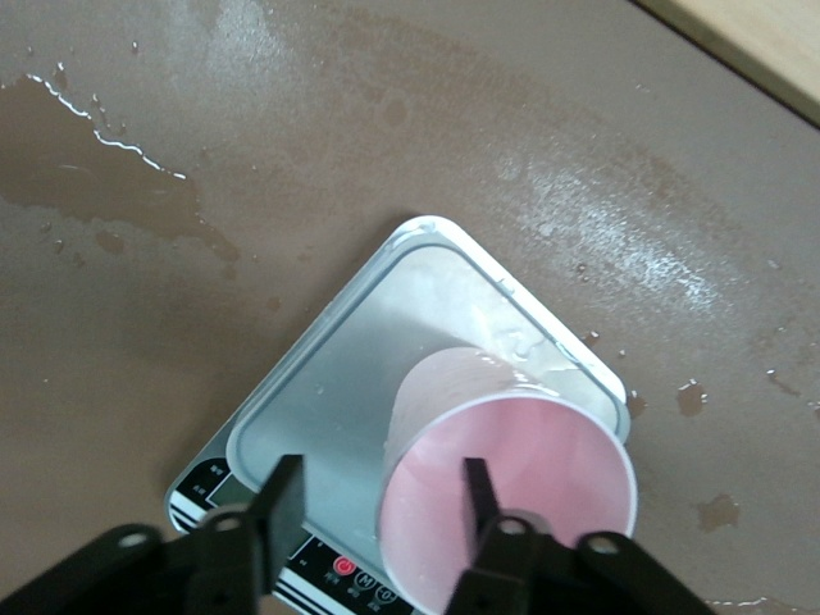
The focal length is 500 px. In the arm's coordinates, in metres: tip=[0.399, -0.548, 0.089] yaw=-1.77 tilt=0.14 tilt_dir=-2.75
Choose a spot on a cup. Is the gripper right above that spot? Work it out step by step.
Cup: pixel (559, 467)
Where the gripper would land: (382, 500)
Offset right in the picture ≈ 0.068 m
Offset up in the picture ≈ -0.003 m
Picture right, in the arm's axes = (cos(yaw), sin(yaw)) = (cos(-1.77), sin(-1.77)) = (-0.198, -0.980)
Picture up, in the arm's axes = (-sin(yaw), cos(yaw)) = (0.980, -0.198)
Move = offset right × picture right + offset up × picture up = 0.068 × (-0.198, -0.980) + (-0.003) × (0.980, -0.198) = (-0.016, -0.066) m
New position = tip + move = (0.399, -0.548) + (-0.016, -0.066) = (0.383, -0.614) m
Distance to move = √((-0.016)² + (-0.066)²) = 0.068 m
Lined up (within 0.02 m)? 0.068 ≥ 0.02, so no
